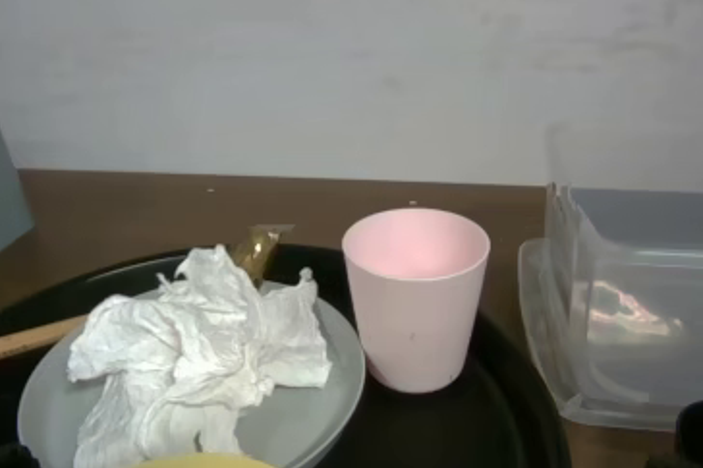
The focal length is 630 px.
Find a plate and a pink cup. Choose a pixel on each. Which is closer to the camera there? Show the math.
Plate: at (290, 428), depth ≈ 33.1 cm
Pink cup: at (414, 248), depth ≈ 36.7 cm
Compare the depths: 33.1 < 36.7
Closer: plate
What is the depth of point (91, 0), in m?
0.593
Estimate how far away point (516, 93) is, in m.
0.565
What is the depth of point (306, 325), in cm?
38.6
